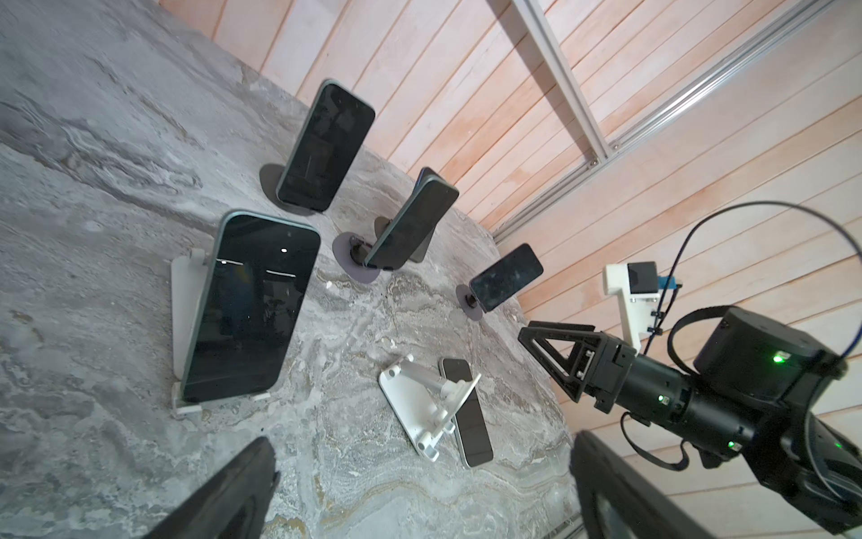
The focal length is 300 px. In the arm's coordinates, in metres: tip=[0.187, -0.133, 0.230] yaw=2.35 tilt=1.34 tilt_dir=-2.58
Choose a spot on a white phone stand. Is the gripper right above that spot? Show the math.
White phone stand: at (405, 378)
Spot straight below the gripper: (202, 538)
Offset right in the picture ≈ 0.169 m
Offset up in the picture ≈ 0.169 m
Picture right, in the arm's axes = (cos(yaw), sin(yaw)) = (cos(2.35), sin(2.35)) = (-0.703, 0.711)
Picture up, in the arm's axes = (-sin(yaw), cos(yaw)) = (-0.711, -0.703)
Move = offset right × picture right + offset up × picture up = 0.169 × (-0.703, 0.711) + 0.169 × (-0.711, -0.703) = (-0.239, 0.001) m
New position = tip + move = (0.187, -0.133) + (-0.239, 0.001) = (-0.052, -0.132) m
Length of the move = √((-0.239)² + 0.001²) = 0.239 m
Lined up (within 0.02 m)? 0.239 ≥ 0.02, so no
